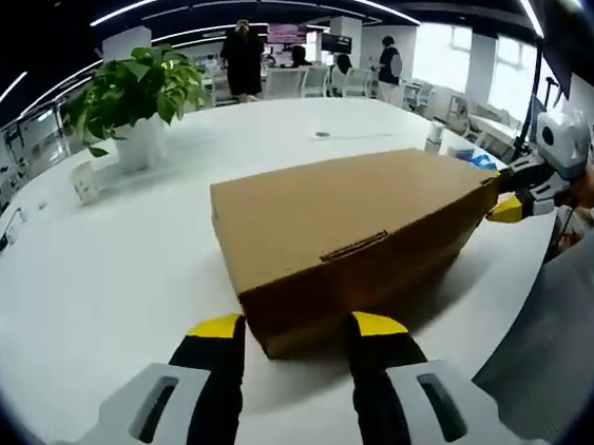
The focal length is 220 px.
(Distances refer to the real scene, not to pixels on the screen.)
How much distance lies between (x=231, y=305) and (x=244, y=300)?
0.448 ft

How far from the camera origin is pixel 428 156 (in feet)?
0.776

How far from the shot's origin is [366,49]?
5007 mm

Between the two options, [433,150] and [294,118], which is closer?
[433,150]

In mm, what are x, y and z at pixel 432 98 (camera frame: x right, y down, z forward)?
(3018, -2746, 3736)

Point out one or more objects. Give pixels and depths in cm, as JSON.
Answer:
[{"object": "closed brown cardboard shoe box", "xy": [343, 214], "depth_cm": 13.5}, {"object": "potted plant", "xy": [137, 97], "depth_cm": 30.8}, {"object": "white table", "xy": [111, 283], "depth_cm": 21.3}]

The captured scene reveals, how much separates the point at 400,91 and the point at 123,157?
430.5 centimetres

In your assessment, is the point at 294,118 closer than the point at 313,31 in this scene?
Yes

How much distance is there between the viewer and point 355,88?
2917 mm

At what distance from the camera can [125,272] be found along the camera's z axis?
22.8cm

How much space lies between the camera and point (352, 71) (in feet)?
8.935

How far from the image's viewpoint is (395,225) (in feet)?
0.391

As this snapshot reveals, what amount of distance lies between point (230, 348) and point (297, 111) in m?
0.862

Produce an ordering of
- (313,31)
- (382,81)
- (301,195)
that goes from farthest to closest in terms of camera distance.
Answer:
(313,31)
(382,81)
(301,195)

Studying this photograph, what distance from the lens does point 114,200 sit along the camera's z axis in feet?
1.149

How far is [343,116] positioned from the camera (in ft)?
2.463

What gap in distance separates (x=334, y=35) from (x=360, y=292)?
4.267 m

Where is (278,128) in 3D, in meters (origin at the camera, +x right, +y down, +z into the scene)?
(-0.057, -0.282, 0.625)
